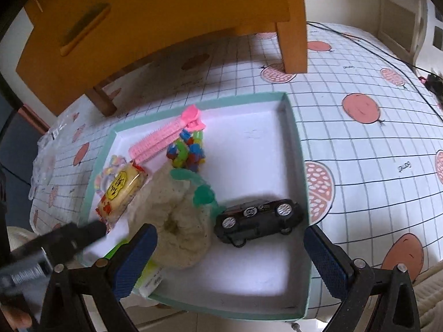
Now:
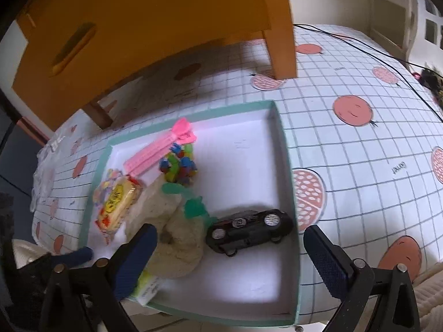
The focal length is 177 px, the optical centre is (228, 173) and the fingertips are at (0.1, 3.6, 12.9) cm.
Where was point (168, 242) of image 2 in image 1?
[173, 232]
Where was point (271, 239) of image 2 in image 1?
[280, 230]
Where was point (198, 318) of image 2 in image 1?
[203, 311]
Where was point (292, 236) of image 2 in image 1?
[302, 228]
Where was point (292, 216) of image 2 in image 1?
[304, 206]
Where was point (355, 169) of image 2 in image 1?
[362, 165]
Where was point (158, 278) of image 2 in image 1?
[162, 269]
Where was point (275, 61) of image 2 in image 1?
[286, 54]
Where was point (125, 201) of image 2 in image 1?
[128, 188]
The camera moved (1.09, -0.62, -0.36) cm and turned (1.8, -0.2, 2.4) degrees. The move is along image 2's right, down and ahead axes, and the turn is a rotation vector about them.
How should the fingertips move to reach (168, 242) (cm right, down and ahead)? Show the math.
Match in image 1: (173, 232)
Lens distortion: too large to triangulate
Estimated depth ≈ 16.0 cm
Right of the camera ≈ -6.0 cm
Down from the camera ≈ 6.9 cm
From the fingertips = (right, down, depth) - fingertips = (-6.0, 6.9, 16.0) - (0.1, 3.6, 12.9) = (-6.1, 3.3, 3.1) cm
Between the fingers? no
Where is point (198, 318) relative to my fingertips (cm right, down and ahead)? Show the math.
Match in image 1: (203, 311)
Lens distortion: too large to triangulate
Estimated depth ≈ 11.5 cm
Right of the camera ≈ -2.7 cm
Down from the camera ≈ 12.7 cm
From the fingertips = (right, down, depth) - fingertips = (-2.7, 12.7, 11.5) - (0.1, 3.6, 12.9) = (-2.8, 9.1, -1.4) cm
Between the fingers? no
